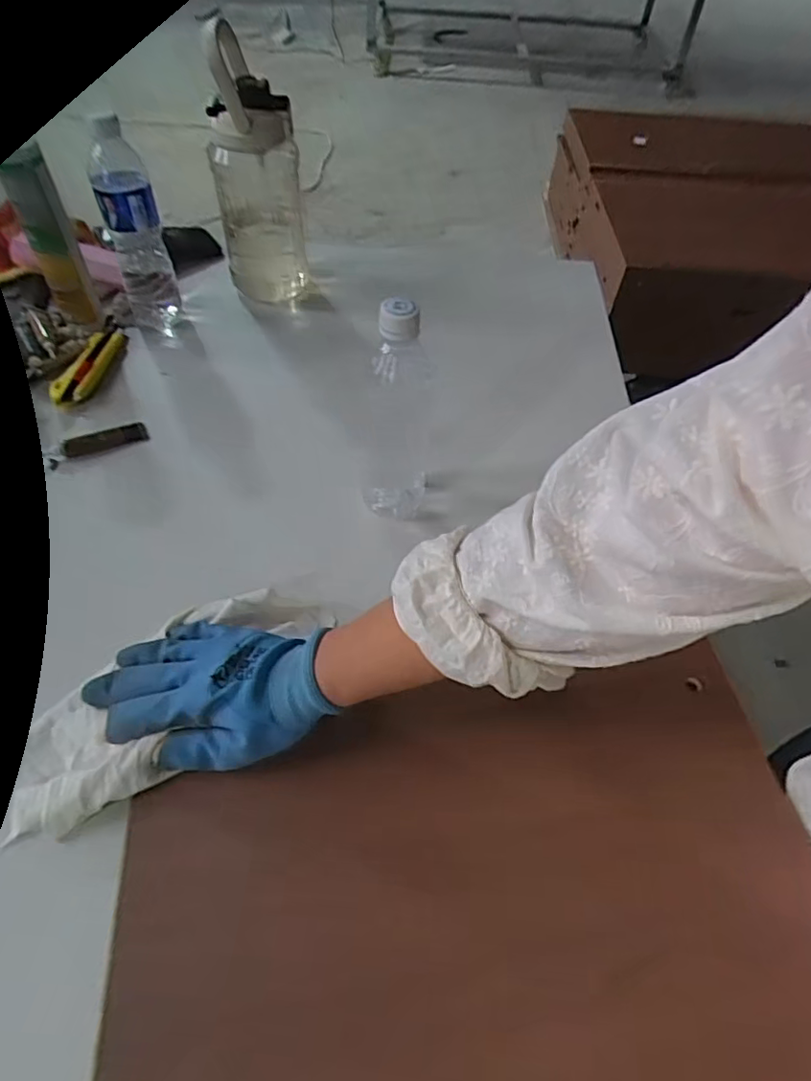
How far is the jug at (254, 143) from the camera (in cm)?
74.5
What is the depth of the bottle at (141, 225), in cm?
71.4
